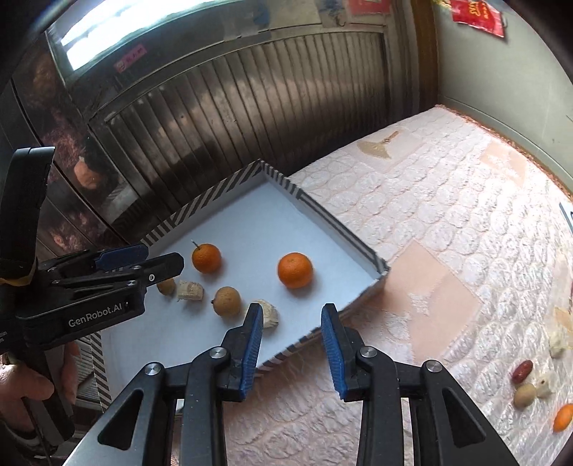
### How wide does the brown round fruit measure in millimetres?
26 mm.

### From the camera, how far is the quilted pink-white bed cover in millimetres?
184 mm.

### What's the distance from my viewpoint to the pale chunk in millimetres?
201 mm.

